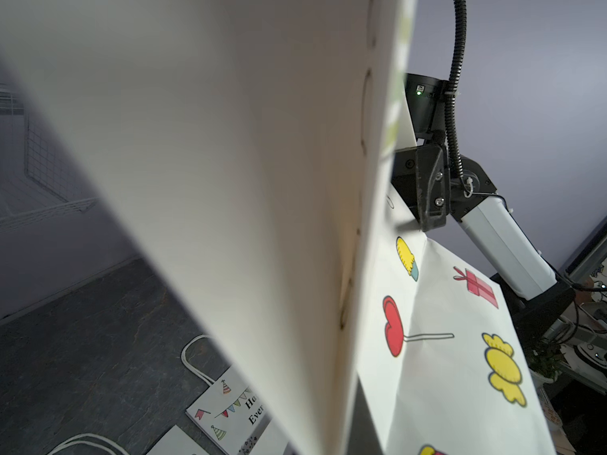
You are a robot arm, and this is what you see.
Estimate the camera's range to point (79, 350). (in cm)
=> 54
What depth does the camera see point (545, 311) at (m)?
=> 0.34
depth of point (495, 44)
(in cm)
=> 54
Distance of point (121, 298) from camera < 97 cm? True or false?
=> True
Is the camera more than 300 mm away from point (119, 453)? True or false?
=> True
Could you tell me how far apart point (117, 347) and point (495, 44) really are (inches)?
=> 38
